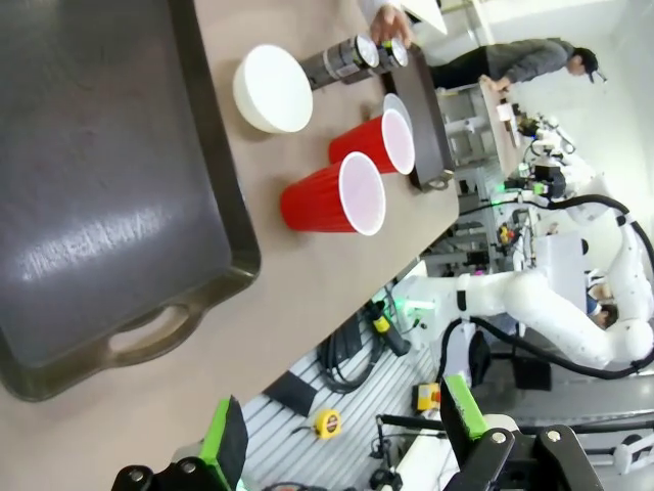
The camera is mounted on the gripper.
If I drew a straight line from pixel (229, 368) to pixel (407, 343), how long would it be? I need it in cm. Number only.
64
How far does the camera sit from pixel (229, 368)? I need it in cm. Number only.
38
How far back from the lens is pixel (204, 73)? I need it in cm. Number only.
35
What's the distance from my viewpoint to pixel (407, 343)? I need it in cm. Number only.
93
